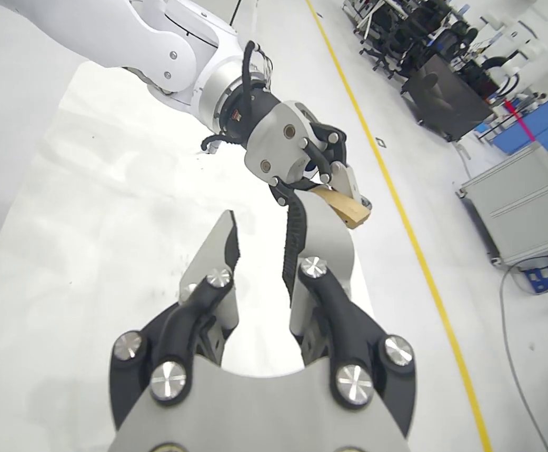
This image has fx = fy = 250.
The z-distance from the camera to the lock near 349,207 is 0.7 feet.
The spot at pixel 459,34 and the lock near 349,207 sit about 14.8 feet from each other.
How much farther the spot at pixel 369,191 is than the spot at pixel 5,68 from the camera: 3.3 feet.
The spot at pixel 475,417 lies at a distance from the spot at pixel 437,124 of about 10.9 feet.
Seen from the camera, the spot at pixel 65,319 lies at a depth of 0.9 feet.
distance from the spot at pixel 65,319 to the spot at pixel 23,293 is roughly 0.2 feet
